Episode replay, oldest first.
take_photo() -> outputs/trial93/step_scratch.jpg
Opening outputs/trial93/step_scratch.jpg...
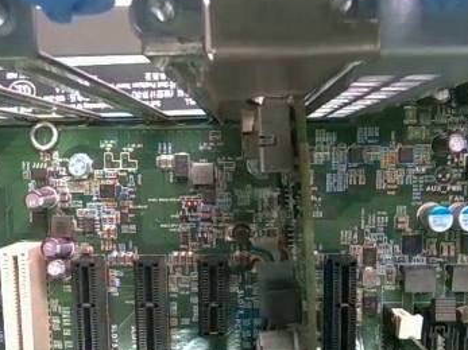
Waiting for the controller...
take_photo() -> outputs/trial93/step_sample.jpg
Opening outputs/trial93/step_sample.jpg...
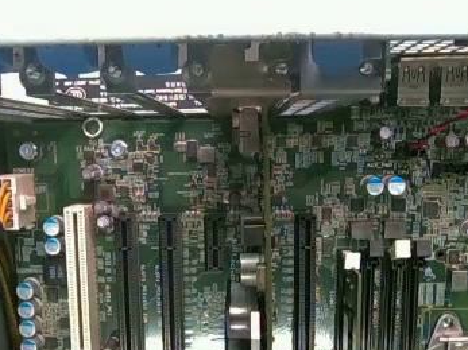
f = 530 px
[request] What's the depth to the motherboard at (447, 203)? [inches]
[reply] 9.5 inches.
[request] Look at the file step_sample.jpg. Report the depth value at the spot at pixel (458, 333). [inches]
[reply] 9.6 inches.
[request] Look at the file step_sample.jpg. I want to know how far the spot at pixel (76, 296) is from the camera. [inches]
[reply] 9.3 inches.
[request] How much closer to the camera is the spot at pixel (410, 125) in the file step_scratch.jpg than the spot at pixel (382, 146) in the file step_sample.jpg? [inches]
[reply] 2.8 inches.
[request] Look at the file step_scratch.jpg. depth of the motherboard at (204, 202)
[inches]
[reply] 6.8 inches.
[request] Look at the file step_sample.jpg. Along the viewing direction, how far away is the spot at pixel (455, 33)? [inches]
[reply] 3.6 inches.
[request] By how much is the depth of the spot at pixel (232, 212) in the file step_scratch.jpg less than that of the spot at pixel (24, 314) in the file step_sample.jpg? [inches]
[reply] 2.6 inches.
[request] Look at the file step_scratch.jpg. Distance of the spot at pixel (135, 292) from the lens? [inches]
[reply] 6.8 inches.
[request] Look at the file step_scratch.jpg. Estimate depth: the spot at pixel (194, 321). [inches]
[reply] 6.8 inches.
